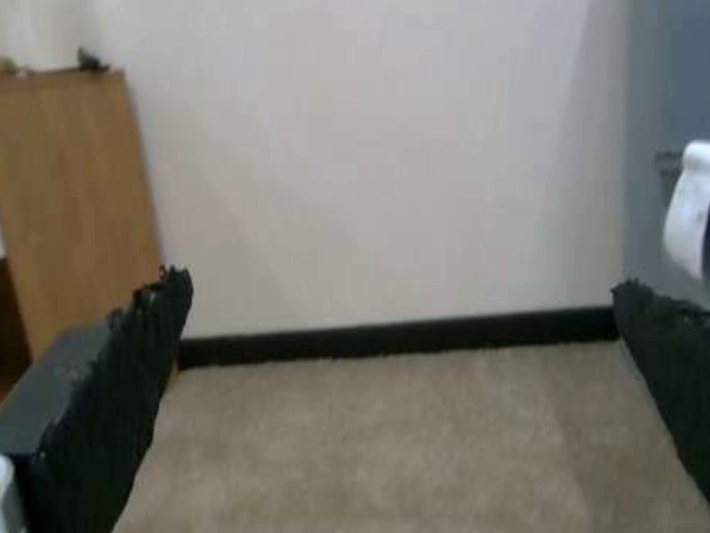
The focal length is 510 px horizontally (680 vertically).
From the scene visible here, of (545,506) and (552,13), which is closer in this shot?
(545,506)

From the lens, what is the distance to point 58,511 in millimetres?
74

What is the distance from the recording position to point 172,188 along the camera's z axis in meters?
0.946

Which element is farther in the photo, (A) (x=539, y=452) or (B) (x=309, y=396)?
(B) (x=309, y=396)

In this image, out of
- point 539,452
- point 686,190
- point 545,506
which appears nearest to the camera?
point 686,190

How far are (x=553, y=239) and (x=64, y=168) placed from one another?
773mm

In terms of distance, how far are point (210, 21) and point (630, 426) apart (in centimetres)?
81.2

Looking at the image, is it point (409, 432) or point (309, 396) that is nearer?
point (409, 432)

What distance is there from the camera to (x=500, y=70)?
2.699 ft

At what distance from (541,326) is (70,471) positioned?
0.894 meters

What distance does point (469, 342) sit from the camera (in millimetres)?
914

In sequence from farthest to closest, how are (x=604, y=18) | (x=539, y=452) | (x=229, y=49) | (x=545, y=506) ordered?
(x=229, y=49)
(x=604, y=18)
(x=539, y=452)
(x=545, y=506)

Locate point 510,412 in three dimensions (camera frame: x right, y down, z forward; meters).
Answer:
(0.233, 0.165, 0.753)

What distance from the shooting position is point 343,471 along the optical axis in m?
0.694

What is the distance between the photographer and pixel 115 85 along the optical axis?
0.865m

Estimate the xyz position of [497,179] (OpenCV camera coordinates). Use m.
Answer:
(0.240, -0.109, 0.856)

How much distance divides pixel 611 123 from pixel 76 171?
2.732 feet

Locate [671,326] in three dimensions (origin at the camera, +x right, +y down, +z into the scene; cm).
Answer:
(6.3, 0.9, 10.0)

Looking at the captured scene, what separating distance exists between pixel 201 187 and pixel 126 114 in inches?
6.09

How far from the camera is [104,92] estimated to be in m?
0.837

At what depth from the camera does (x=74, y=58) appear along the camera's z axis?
36.45 inches

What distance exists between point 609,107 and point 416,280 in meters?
0.375

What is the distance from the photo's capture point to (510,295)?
891 mm
